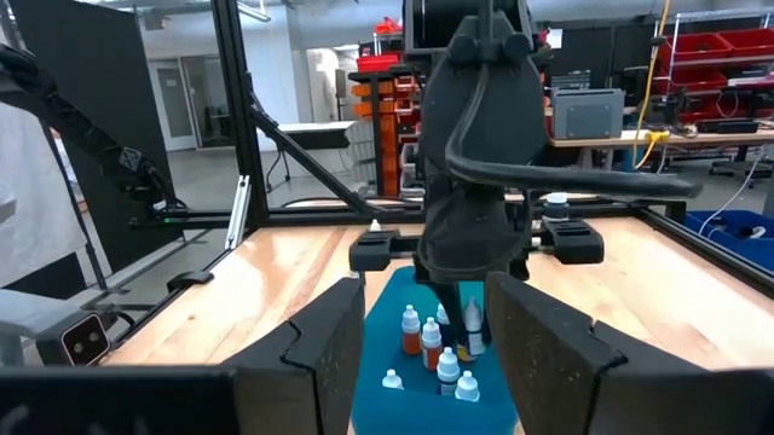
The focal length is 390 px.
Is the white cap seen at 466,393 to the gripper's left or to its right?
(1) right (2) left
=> (1) right
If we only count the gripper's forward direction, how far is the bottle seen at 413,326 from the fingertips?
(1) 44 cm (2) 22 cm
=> (2) 22 cm
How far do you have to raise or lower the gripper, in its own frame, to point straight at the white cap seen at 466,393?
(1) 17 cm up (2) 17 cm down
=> (2) 17 cm down
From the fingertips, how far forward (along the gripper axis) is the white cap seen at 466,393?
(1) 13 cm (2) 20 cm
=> (1) 13 cm
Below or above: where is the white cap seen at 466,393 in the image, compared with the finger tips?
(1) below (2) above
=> (1) below
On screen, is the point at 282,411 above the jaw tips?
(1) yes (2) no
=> (2) no
